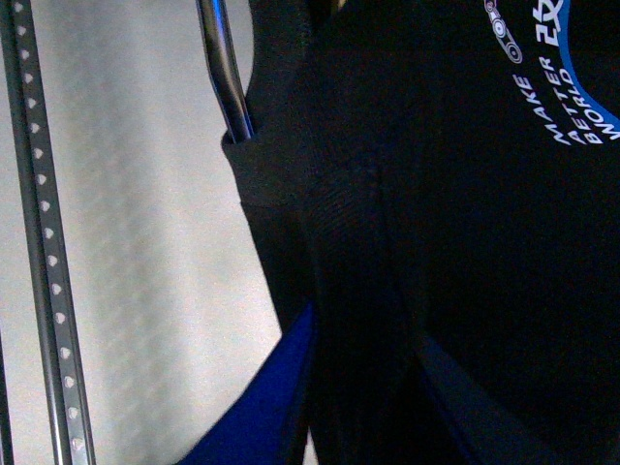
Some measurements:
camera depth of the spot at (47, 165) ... 77.1 centimeters
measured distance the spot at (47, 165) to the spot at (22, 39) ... 27.9 centimeters
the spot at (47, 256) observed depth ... 73.6 centimeters
